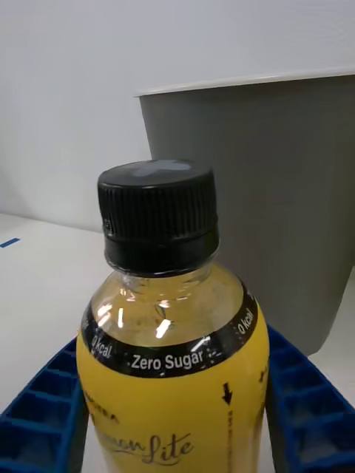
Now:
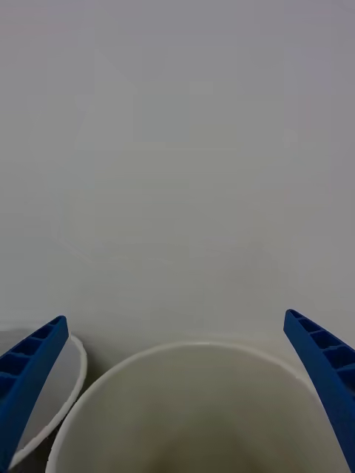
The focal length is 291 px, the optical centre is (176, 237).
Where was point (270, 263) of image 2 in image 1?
out of view
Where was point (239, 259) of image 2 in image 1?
out of view
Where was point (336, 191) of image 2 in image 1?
out of view
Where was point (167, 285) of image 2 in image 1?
out of view
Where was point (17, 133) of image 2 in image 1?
out of view
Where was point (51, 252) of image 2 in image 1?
out of view
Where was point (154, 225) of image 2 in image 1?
out of view
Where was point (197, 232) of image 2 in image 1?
out of view
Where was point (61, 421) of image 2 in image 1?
out of view
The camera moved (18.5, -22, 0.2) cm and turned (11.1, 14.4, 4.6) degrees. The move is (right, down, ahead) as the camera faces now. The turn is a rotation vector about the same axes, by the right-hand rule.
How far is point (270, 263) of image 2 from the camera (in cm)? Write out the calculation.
Same point in image 1: out of view, so can't triangulate
Depth by eye ≈ 25.3 cm
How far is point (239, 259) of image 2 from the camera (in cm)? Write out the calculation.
Same point in image 1: out of view, so can't triangulate
Depth by eye ≈ 25.8 cm
